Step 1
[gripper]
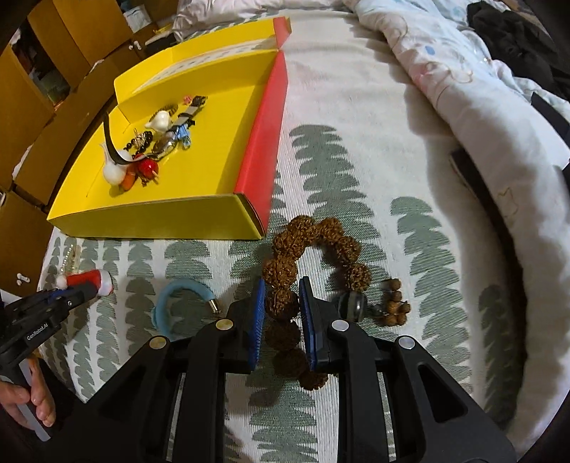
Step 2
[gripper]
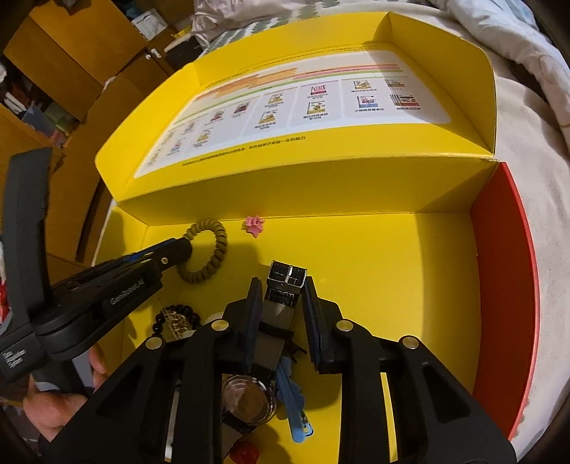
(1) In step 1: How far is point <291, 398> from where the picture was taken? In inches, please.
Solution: Estimated at 4.7 inches.
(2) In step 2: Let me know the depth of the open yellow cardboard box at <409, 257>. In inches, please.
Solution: The open yellow cardboard box at <409, 257> sits about 4.6 inches away.
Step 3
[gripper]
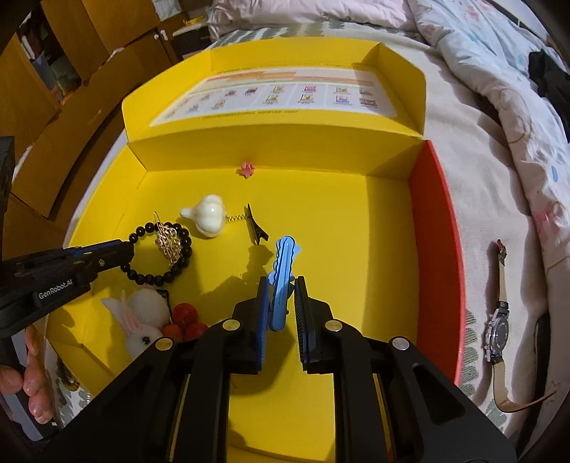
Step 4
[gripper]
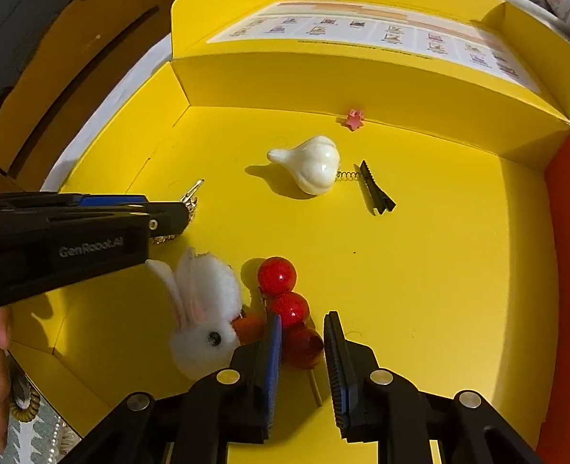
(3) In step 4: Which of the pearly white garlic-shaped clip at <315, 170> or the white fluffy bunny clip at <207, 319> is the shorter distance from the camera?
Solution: The white fluffy bunny clip is nearer.
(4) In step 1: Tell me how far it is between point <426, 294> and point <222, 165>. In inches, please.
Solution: I get 8.2 inches.
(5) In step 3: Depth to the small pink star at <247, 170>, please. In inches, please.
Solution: The depth is 8.3 inches.
